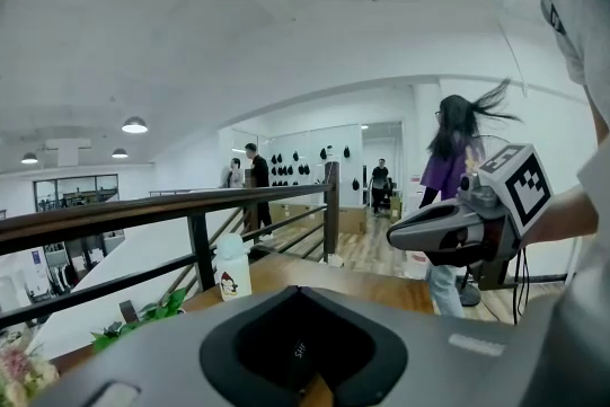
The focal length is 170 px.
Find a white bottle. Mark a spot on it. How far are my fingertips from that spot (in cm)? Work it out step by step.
Where the fingertips would meet: pixel (308, 285), depth ~ 11.0 cm
White bottle: pixel (232, 266), depth ~ 38.4 cm
Forward = object depth - fingertip depth = 38.4 - 11.0 = 27.4 cm
Right of the fingertips ~ -16.2 cm
Down from the fingertips ~ 9.1 cm
Straight-line distance = sqrt(forward**2 + right**2 + down**2) = sqrt(27.4**2 + (-16.2)**2 + 9.1**2) = 33.1 cm
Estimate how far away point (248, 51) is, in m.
2.078
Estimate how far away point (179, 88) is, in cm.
272.0
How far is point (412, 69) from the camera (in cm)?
123.9
